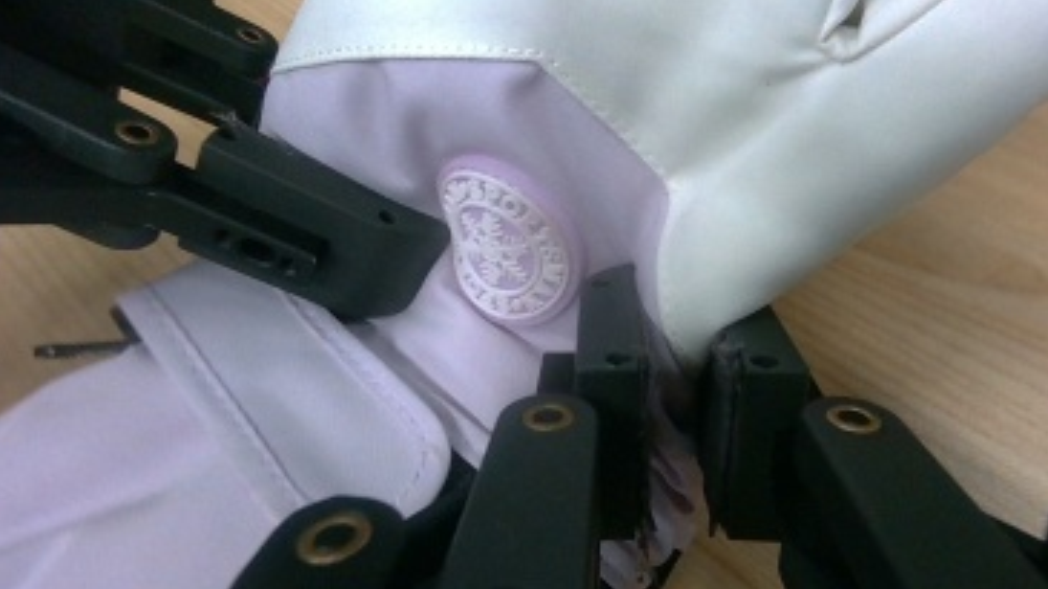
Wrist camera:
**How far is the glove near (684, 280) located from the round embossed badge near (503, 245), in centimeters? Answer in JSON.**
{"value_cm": 2.7}

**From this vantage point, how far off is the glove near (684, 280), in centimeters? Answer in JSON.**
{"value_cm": 8.6}

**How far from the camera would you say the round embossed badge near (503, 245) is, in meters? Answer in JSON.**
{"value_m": 0.093}

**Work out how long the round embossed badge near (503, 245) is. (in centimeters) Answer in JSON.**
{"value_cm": 2.7}

